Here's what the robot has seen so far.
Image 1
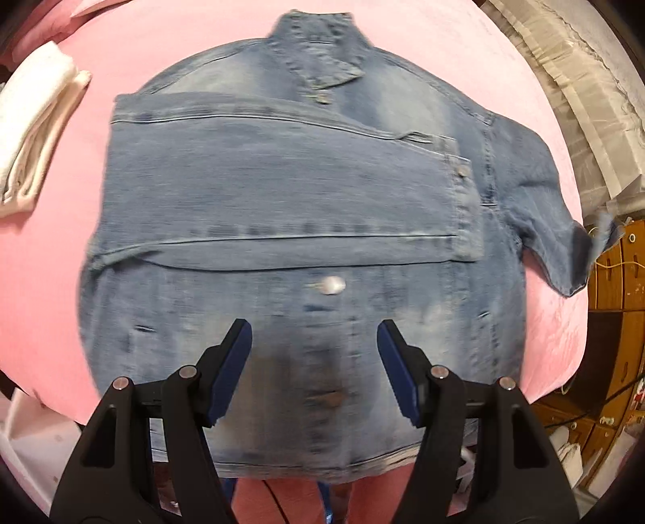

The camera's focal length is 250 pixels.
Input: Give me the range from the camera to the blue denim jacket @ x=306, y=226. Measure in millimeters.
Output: roughly 237 mm
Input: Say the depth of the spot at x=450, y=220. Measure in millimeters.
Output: roughly 266 mm
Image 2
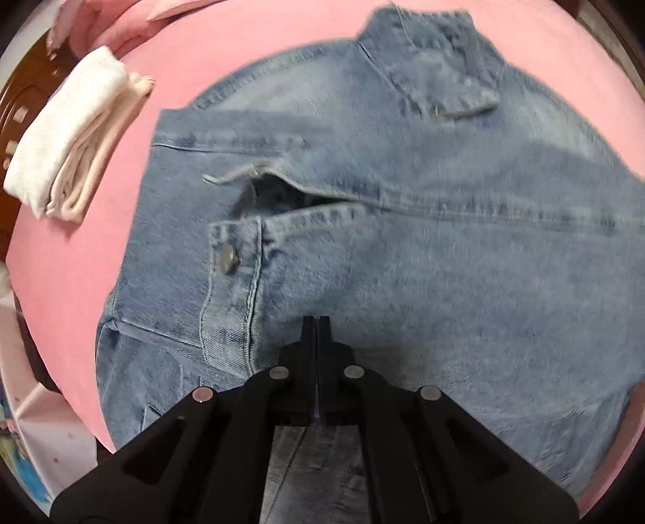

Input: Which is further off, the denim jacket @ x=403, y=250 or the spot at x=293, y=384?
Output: the denim jacket @ x=403, y=250
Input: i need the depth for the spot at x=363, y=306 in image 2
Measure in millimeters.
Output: roughly 127 mm
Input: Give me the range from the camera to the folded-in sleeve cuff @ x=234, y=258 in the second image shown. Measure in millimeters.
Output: roughly 135 mm
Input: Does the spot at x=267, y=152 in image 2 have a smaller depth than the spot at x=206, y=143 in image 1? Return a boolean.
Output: true
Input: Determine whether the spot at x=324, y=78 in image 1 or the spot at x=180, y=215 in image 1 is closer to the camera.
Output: the spot at x=180, y=215 in image 1
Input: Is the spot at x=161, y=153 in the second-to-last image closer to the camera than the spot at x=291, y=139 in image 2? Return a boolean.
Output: false
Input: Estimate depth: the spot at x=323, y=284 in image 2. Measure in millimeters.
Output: roughly 129 mm
